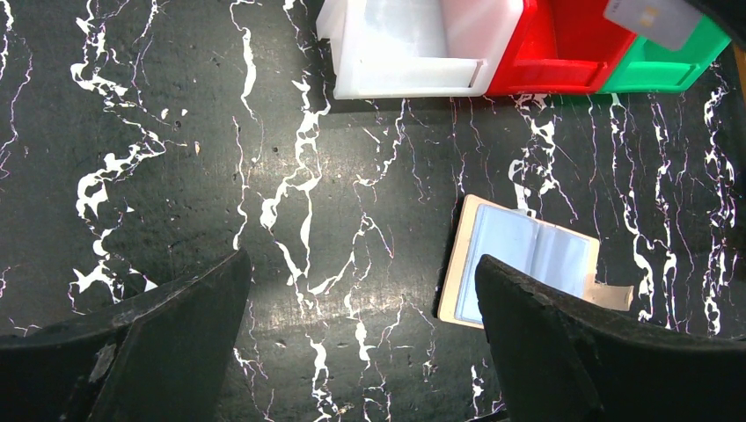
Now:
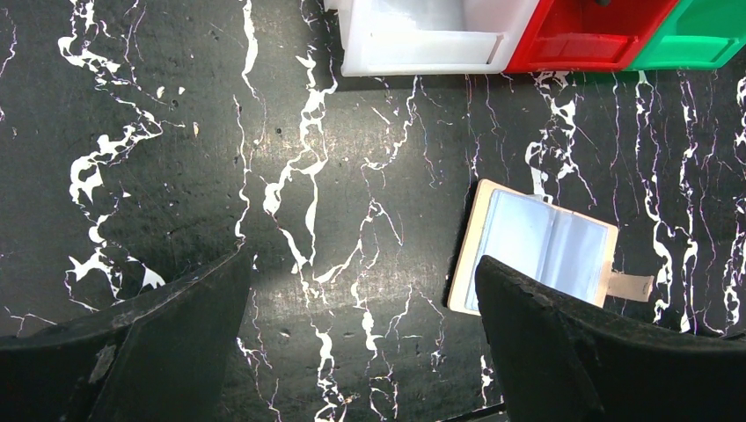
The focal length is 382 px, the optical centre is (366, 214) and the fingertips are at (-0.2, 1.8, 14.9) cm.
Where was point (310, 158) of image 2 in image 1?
[304, 175]
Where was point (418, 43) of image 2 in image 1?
[405, 68]
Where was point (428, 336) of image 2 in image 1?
[419, 346]
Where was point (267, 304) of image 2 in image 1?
[264, 315]
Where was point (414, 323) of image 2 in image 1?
[406, 334]
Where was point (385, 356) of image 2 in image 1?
[378, 366]
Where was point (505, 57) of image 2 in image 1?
[485, 81]
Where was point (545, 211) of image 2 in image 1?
[529, 225]
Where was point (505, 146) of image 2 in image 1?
[489, 163]
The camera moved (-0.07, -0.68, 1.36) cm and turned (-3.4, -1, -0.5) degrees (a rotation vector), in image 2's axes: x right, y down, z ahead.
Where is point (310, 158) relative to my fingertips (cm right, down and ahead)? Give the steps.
Same point in image 1: (304, 175)
Lens distortion: small
Corrected for the turn = (304, 175) rotated by (3.4, 1, 0.5) degrees = (311, 152)
Disparity in y = 152 - 158 = -6 px, too small to triangulate
Estimated depth ≈ 25.9 cm
Right of the camera = (x - centre x) · depth / focal length = (310 - 366) · 25.9 / 382 = -3.8 cm
Down from the camera = (y - centre y) · depth / focal length = (158 - 214) · 25.9 / 382 = -3.8 cm
From the fingertips = (right, down, depth) - fingertips = (-3.8, -3.8, 25.9) - (-0.2, 1.8, 14.9) = (-3.6, -5.6, 11.0) cm
Would closing now pinch that exact spot? no
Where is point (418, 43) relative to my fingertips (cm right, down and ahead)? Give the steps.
Same point in image 1: (405, 68)
Lens distortion: small
Corrected for the turn = (405, 68) rotated by (3.4, 1, 0.5) degrees = (414, 41)
Disparity in x = 414 - 418 = -4 px, too small to triangulate
Estimated depth ≈ 23.4 cm
Right of the camera = (x - centre x) · depth / focal length = (418 - 366) · 23.4 / 382 = 3.2 cm
Down from the camera = (y - centre y) · depth / focal length = (43 - 214) · 23.4 / 382 = -10.5 cm
From the fingertips = (right, down, depth) - fingertips = (3.2, -10.5, 23.4) - (-0.2, 1.8, 14.9) = (3.4, -12.3, 8.5) cm
Would closing now pinch that exact spot? no
